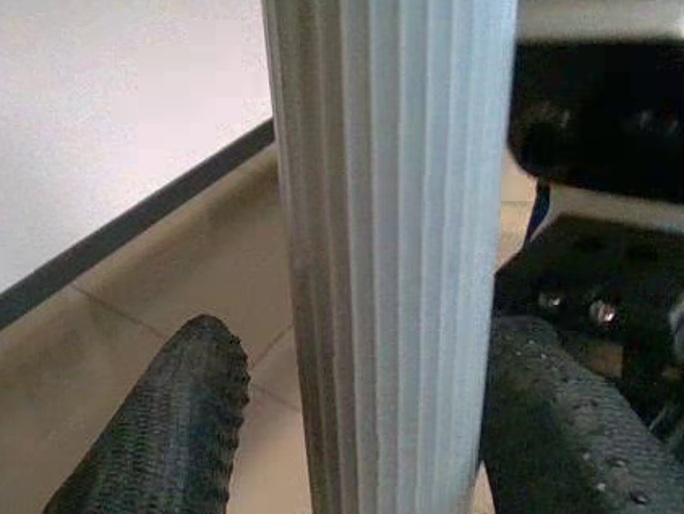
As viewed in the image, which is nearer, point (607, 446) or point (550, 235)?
point (607, 446)

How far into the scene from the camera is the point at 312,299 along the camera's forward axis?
0.228ft

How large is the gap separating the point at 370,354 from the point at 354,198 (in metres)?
0.017

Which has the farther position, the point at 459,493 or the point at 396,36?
the point at 459,493

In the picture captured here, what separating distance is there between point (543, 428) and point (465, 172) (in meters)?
0.032

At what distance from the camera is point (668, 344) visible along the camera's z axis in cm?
12.8

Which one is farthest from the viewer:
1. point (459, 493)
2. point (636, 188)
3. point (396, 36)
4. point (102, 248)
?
point (102, 248)

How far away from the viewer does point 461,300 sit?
0.222ft

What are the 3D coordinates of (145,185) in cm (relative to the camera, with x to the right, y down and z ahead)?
(-10.1, -3.6, 33.2)

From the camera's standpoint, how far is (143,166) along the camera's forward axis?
346mm

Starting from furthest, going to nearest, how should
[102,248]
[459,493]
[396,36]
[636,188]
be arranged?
[102,248] → [636,188] → [459,493] → [396,36]

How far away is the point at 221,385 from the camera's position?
8.0 cm

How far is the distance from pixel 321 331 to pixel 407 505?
2.6 centimetres

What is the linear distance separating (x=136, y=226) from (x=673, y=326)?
0.807ft

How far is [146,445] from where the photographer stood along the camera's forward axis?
65 millimetres

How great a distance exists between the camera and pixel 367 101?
0.193 ft

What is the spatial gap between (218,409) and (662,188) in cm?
8.9

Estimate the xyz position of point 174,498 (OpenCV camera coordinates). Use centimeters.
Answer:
(-1.6, 2.4, 6.1)

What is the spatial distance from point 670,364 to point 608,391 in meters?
0.064

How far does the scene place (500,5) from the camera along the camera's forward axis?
61 millimetres

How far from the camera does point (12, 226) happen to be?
300 millimetres

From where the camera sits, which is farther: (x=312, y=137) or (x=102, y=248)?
(x=102, y=248)

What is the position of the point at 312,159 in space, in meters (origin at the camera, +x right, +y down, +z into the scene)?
(-0.003, -0.009, 0.062)
